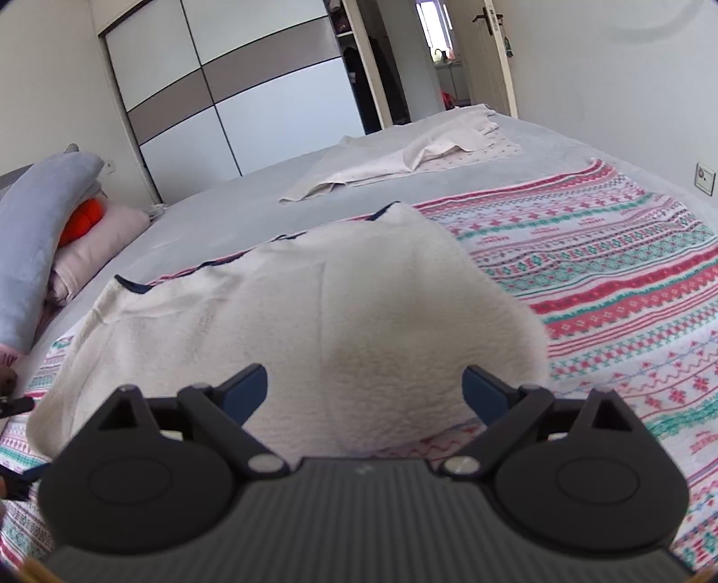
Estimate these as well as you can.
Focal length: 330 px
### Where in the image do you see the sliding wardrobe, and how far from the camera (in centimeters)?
x=234, y=90, 172.2 cm

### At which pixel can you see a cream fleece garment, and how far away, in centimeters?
x=278, y=309, 27.7 cm

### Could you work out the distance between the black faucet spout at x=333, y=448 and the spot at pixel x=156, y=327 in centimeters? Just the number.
not found

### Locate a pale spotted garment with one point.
x=404, y=162

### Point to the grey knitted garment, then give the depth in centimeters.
not in view

